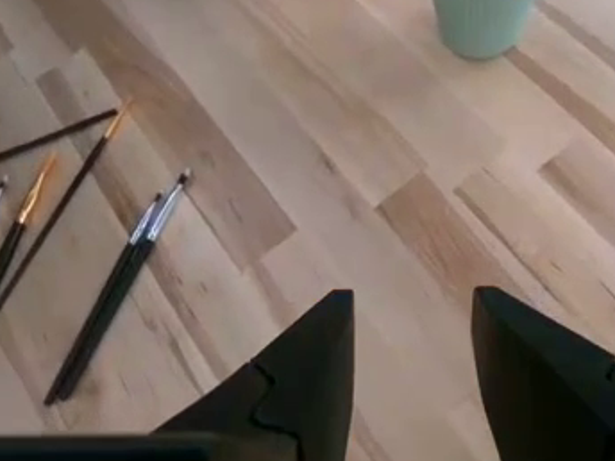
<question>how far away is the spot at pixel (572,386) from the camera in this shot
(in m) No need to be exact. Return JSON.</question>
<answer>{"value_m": 0.06}</answer>
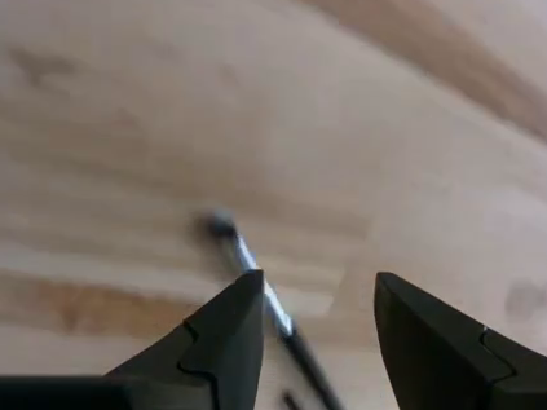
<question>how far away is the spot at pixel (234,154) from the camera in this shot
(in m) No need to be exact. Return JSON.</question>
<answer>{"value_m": 0.12}</answer>
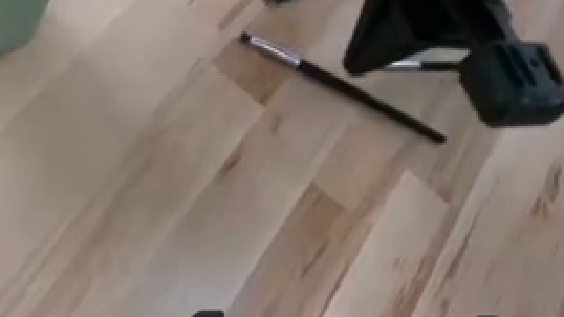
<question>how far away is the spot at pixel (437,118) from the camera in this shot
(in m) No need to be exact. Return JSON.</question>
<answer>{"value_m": 0.44}</answer>
